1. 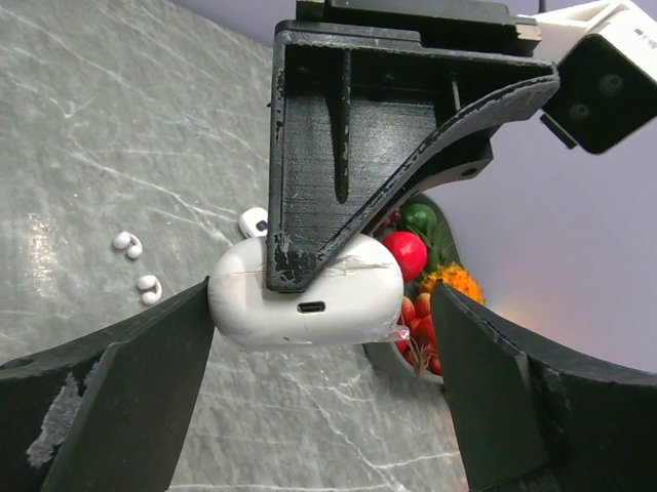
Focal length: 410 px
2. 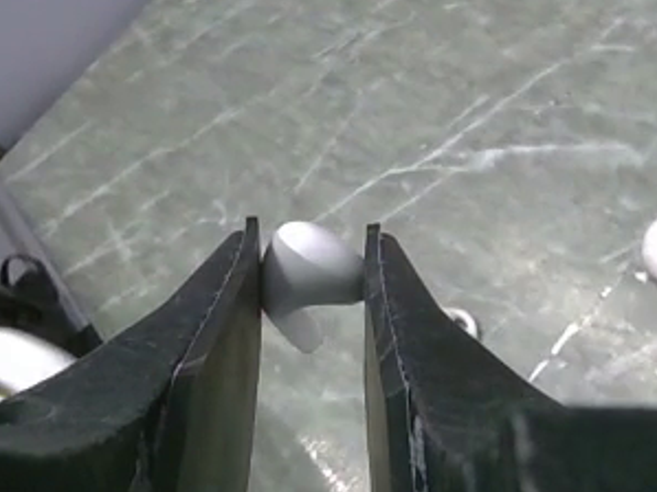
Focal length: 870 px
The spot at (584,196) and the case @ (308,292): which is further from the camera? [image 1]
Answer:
The spot at (584,196), by depth.
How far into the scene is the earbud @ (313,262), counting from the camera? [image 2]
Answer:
The depth is 15 centimetres.
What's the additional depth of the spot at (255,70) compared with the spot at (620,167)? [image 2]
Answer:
My estimate is 18 centimetres.
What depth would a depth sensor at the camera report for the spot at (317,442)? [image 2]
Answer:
The depth is 50 centimetres.
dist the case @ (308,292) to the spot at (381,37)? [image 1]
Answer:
I'd say 9 centimetres.
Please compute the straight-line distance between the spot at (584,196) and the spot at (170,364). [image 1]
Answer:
About 70 centimetres.
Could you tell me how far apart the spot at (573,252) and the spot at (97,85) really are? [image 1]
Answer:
Somewhere around 72 centimetres.
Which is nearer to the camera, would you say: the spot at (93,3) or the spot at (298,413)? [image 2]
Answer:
The spot at (298,413), I think.
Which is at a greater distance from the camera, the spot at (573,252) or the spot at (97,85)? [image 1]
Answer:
The spot at (573,252) is more distant.
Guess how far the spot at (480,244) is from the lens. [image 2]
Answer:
Depth: 50 centimetres.
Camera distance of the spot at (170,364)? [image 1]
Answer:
11 centimetres, roughly.
